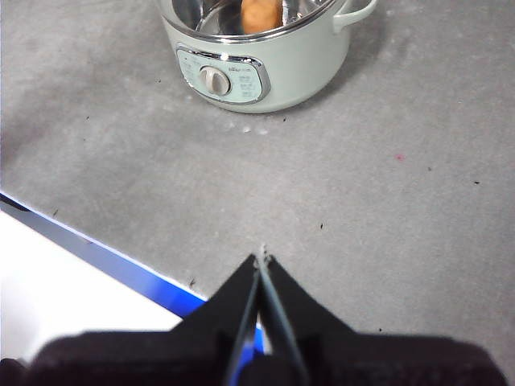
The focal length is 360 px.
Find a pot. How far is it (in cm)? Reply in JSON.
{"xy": [267, 71], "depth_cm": 42.1}
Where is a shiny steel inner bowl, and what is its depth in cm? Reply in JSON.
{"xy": [203, 19], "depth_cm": 53.2}
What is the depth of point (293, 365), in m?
0.077
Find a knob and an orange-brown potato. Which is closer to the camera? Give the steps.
Knob: pixel (215, 80), depth ≈ 42.9 cm
Orange-brown potato: pixel (261, 15), depth ≈ 47.4 cm
Comparison: 42.9 < 47.4
Closer: knob
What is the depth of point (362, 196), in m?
0.430
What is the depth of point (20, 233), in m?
0.472
